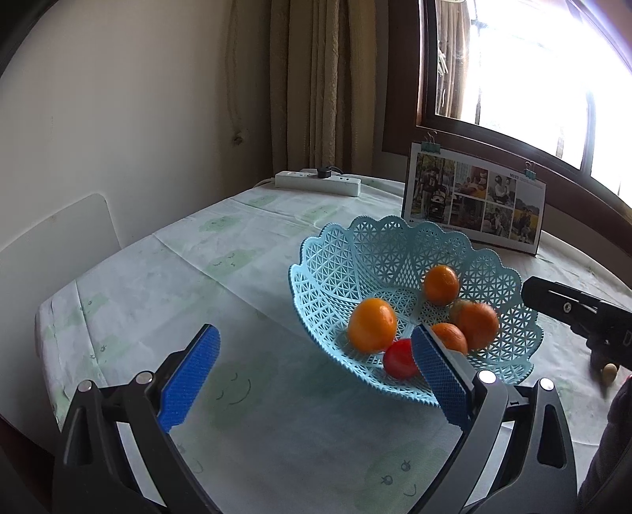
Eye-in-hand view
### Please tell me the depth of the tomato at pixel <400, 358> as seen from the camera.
14.2 cm.

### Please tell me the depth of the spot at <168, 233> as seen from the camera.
33.5 cm.

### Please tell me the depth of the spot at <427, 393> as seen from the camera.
12.0 cm.

